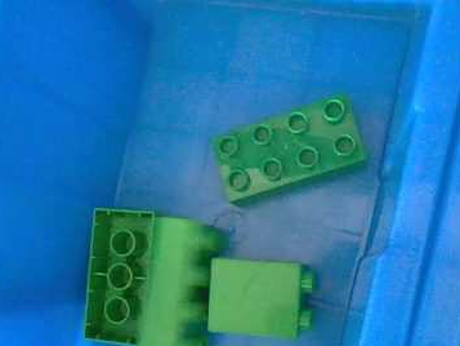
The distance of the translucent blue plastic tray near [89, 61] from the green lego near [309, 143] is about 10.2cm.
For the green lego near [309, 143], the width is 3.1cm.
The real-world length of the green lego near [309, 143] comes to approximately 6.1cm.
The green lego near [309, 143] appears at a camera distance of 22.0cm.
Measured from the camera, the translucent blue plastic tray near [89, 61] is 21.8cm away.
